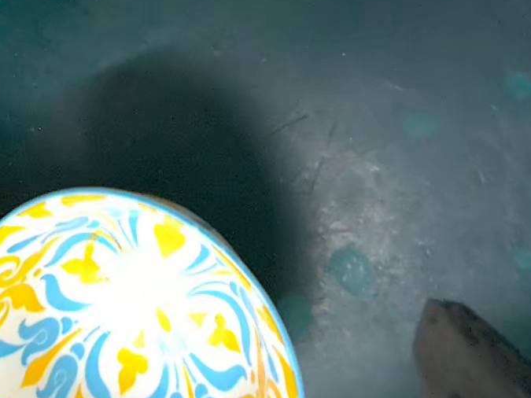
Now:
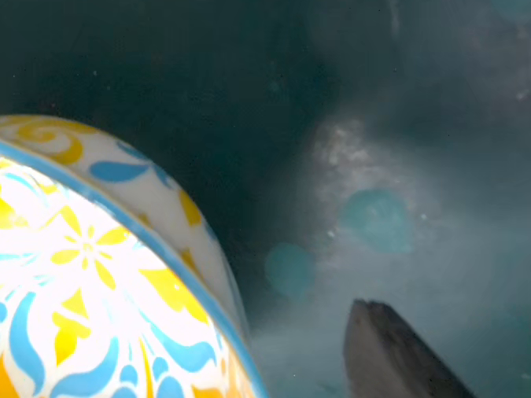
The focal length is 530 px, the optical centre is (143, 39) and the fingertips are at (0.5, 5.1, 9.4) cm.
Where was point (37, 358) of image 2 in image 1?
[105, 388]
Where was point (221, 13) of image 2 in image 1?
[245, 132]
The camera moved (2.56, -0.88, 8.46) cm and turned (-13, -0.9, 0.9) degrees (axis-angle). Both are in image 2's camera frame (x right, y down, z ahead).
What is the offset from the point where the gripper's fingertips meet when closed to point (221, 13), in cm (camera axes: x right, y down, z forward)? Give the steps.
In image 1: (245, 132)
Lens distortion: small
Without the rotation = (245, 132) rotated by (13, 0.9, -0.9) degrees = (253, 9)
Disparity in x = 253 - 221 = 32 px
Pixels from centre = 253 - 143 = 110 px
Depth = (focal length * move right - pixels from centre * move ahead) / disparity = (530 * 2.56 - 110 * 8.46) / 32 = (1356.8 - 930.6) / 32 = 426.2 / 32 = 13.3 cm
Right of the camera = (x - centre x) * depth / focal length = (221 - 143) * 13.3 / 530 = 2.0 cm
Down from the camera = (y - centre y) * depth / focal length = (13 - 39) * 13.3 / 530 = -0.7 cm
From the fingertips = (right, down, depth) - fingertips = (2.0, -0.7, 13.3) - (0.5, 5.1, 9.4) = (1.5, -5.8, 3.9) cm
Between the fingers? no
